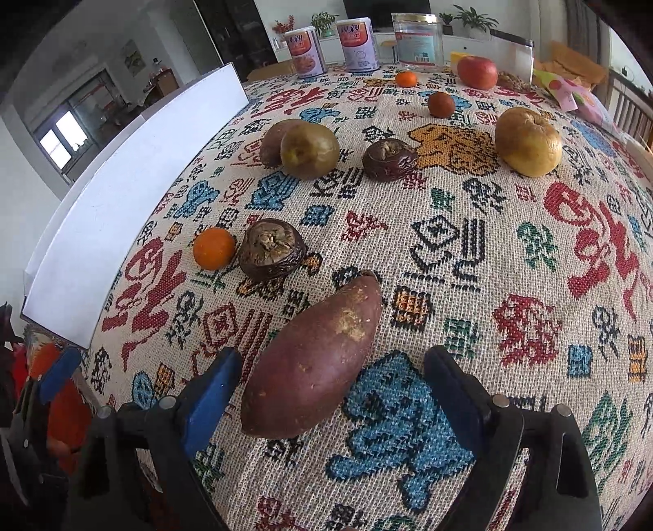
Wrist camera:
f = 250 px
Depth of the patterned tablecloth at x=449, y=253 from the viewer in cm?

13.9 centimetres.

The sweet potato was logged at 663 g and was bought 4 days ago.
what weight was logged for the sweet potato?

The sweet potato was logged at 663 g.

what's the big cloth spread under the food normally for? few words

covering and protecting a table

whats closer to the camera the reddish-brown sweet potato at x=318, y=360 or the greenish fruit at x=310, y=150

The reddish-brown sweet potato.

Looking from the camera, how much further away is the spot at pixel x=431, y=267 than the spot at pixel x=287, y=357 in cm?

4.2 centimetres.

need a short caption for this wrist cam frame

Gripper over produce on a patterned cloth

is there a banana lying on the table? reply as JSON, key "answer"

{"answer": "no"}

